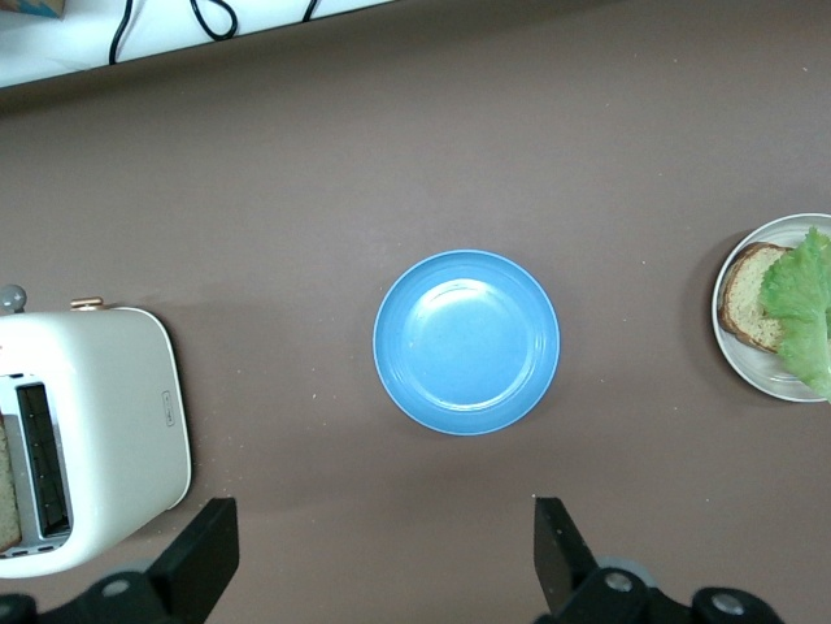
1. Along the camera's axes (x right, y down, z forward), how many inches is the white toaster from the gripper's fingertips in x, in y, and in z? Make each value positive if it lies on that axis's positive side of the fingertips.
(-10.3, 1.4, 10.8)
